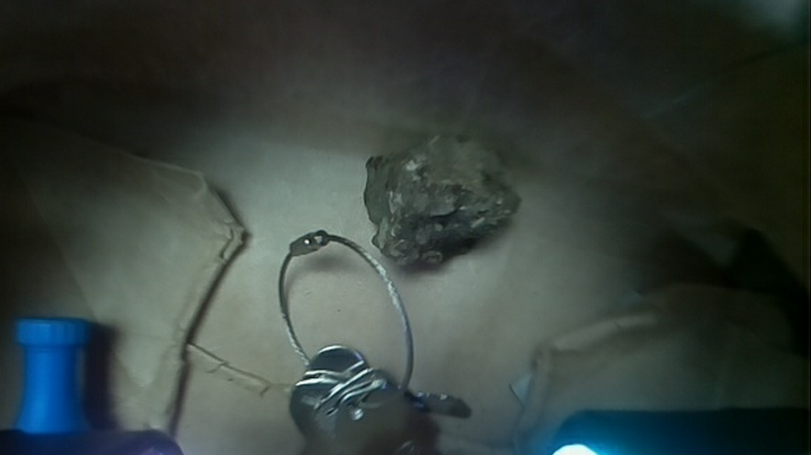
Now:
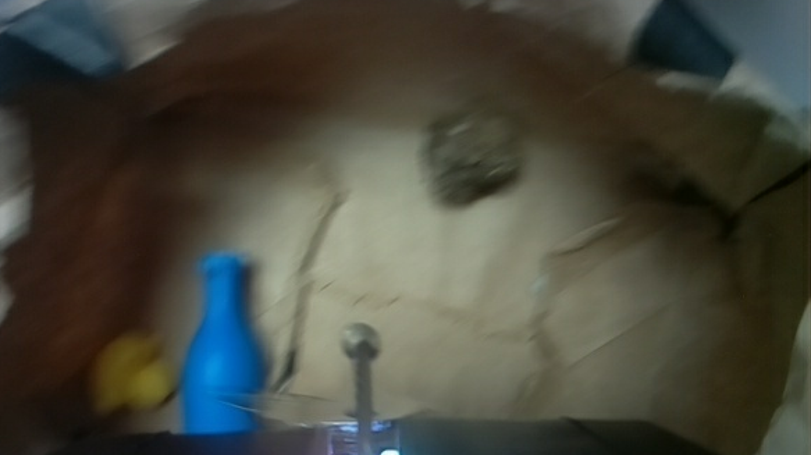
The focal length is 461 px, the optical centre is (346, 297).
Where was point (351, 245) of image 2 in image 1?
[257, 311]
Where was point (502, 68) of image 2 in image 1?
[489, 68]
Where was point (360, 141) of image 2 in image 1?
[280, 161]
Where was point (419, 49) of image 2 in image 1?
[362, 28]
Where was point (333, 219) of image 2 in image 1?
[233, 271]
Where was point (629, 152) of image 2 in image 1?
[661, 206]
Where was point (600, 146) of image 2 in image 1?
[621, 195]
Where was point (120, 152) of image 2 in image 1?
out of view
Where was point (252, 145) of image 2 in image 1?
[126, 157]
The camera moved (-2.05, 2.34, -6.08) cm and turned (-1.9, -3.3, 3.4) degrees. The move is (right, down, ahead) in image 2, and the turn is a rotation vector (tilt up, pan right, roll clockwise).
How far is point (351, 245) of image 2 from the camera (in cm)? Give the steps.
Same point in image 1: (257, 311)
Lens distortion: small
Corrected for the turn = (257, 311) rotated by (1.9, 3.3, -3.4) degrees = (285, 300)
Parallax in x = 285 − 351 = -66 px
Pixels from centre = 285 − 346 = -61 px
Depth = (focal length × move right − pixels from centre × move ahead) / parallax = (461 × (-2.05) − (-61) × (-6.08)) / (-66) = (-945.05 − 370.88) / (-66) = -1315.93 / (-66) = 19.9 cm
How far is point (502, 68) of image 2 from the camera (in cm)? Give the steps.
Same point in image 1: (489, 68)
Lens distortion: small
Corrected for the turn = (489, 68) rotated by (1.9, 3.3, -3.4) degrees = (507, 35)
Parallax in y = 35 − 68 = -33 px
Pixels from centre = 35 − 297 = -262 px
Depth = (focal length × move down − pixels from centre × move ahead) / parallax = (461 × 2.34 − (-262) × (-6.08)) / (-33) = (1078.74 − 1592.96) / (-33) = -514.22 / (-33) = 15.6 cm
